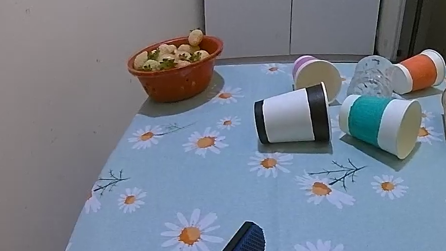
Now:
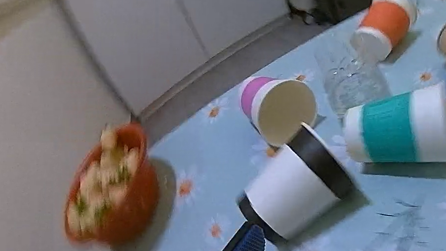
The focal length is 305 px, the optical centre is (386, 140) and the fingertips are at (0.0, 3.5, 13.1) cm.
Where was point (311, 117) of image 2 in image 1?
[332, 94]
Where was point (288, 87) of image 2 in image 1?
[324, 65]
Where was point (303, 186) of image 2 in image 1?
[299, 113]
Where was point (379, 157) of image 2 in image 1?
[354, 129]
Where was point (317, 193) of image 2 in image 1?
[304, 123]
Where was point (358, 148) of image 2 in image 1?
[344, 117]
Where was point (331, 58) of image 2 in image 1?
[364, 66]
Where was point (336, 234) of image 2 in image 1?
[299, 157]
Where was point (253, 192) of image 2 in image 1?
[267, 100]
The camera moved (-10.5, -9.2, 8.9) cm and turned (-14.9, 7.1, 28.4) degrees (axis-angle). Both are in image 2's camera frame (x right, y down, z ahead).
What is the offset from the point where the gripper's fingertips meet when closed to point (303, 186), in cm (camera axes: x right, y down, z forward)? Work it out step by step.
In image 1: (299, 113)
Lens distortion: small
Corrected for the turn = (299, 113) rotated by (14.9, -7.1, -28.4) degrees = (230, 89)
Shift in y = 89 - 186 = -97 px
Pixels from centre = 89 - 140 = -51 px
Depth = (focal length · move down - pixels from centre · move ahead) / shift = (305 · (-9.2) - (-51) · 8.9) / (-97) = (-2806 - (-453.9)) / (-97) = -2352.1 / (-97) = 24.2 cm
Right of the camera ≈ -6.8 cm
Down from the camera ≈ 3.7 cm
Offset = (right, down, depth) - fingertips = (-6.8, 3.7, 24.2) - (0.0, 3.5, 13.1) = (-6.8, 0.2, 11.1) cm
If I closed now, would that point be between the fingertips? no
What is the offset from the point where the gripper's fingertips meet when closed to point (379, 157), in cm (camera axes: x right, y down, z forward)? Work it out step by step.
In image 1: (354, 129)
Lens distortion: small
Corrected for the turn = (354, 129) rotated by (14.9, -7.1, -28.4) degrees = (293, 77)
Shift in x = 293 - 379 = -86 px
Pixels from centre = 293 - 386 = -93 px
Depth = (focal length · move right - pixels from centre · move ahead) / shift = (305 · (-10.5) - (-93) · 8.9) / (-86) = (-3202.5 - (-827.7)) / (-86) = -2374.8 / (-86) = 27.6 cm
Right of the camera = (x - centre x) · depth / focal length = (379 - 386) · 27.6 / 305 = -0.6 cm
Down from the camera = (y - centre y) · depth / focal length = (157 - 140) · 27.6 / 305 = 1.5 cm
Offset = (right, down, depth) - fingertips = (-0.6, 1.5, 27.6) - (0.0, 3.5, 13.1) = (-0.6, -2.0, 14.5) cm
If I closed now, would that point be between the fingertips? no
